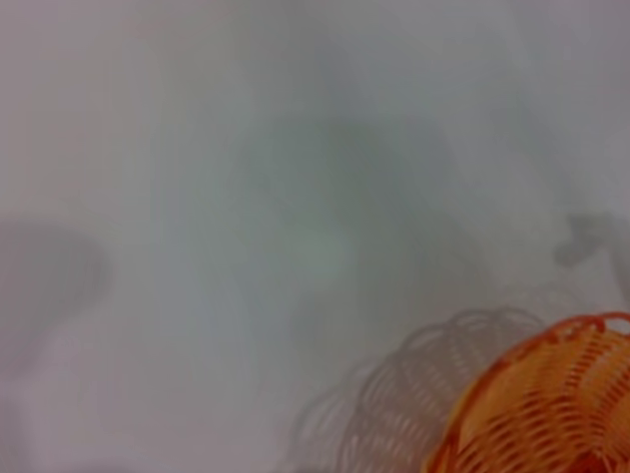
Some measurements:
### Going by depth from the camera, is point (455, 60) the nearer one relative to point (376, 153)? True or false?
False

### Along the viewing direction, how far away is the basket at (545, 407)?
Approx. 257 millimetres

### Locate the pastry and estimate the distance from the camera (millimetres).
Not visible

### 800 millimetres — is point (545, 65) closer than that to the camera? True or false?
True

